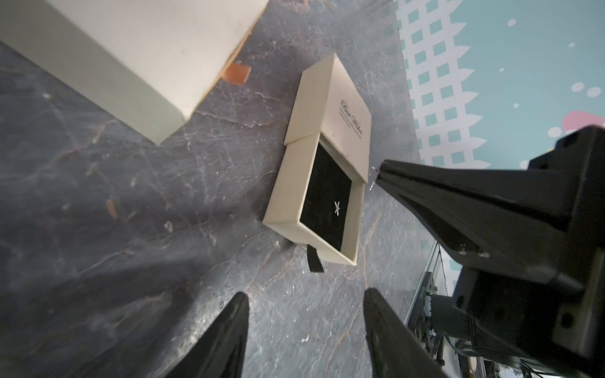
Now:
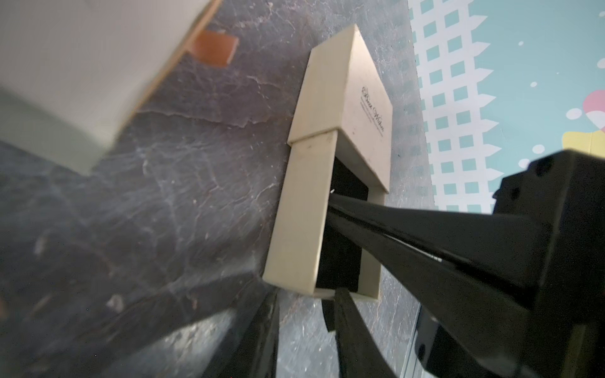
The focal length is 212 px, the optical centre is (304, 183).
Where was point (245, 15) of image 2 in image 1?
[255, 51]
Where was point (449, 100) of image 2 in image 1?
[440, 120]
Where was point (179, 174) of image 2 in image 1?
[208, 153]
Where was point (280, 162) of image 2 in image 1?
[278, 155]
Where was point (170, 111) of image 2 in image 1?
[204, 112]
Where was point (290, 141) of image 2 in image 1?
[286, 142]
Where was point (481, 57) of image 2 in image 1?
[467, 81]
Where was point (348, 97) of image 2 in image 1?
[329, 108]
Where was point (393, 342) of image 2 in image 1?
hidden
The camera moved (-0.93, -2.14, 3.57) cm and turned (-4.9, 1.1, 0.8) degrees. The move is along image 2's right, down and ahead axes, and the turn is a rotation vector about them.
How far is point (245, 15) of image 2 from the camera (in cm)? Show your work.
Match in image 1: (255, 51)
Lens distortion: small, but non-square pixels can throw off triangulation
Depth ≈ 11.0 cm
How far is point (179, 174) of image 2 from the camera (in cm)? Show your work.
Match in image 1: (208, 153)
Lens distortion: small
With the camera's turn undone = (208, 153) rotated by (4.9, -1.1, -0.8) degrees = (201, 135)
Parallax in y = 135 - 174 = -39 px
Pixels from centre = 135 - 183 = -48 px
Depth = (focal length * move down - pixels from centre * move ahead) / parallax = (212 * (-2.14) - (-48) * 3.57) / (-39) = (-453.68 - (-171.36)) / (-39) = -282.32 / (-39) = 7.2 cm
